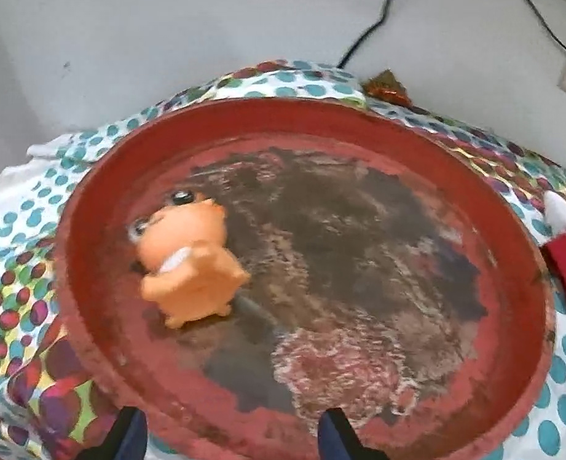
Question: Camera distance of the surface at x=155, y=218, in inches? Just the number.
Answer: 7.7

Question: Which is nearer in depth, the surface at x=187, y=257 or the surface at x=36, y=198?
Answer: surface at x=187, y=257

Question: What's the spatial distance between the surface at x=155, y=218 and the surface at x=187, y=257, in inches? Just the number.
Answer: 1.5

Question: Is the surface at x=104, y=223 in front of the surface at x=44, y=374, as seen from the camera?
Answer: No.

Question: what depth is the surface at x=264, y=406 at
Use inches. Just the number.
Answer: 6.7

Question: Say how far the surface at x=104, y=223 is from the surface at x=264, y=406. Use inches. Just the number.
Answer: 6.5

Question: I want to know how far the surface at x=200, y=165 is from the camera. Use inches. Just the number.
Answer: 12.2

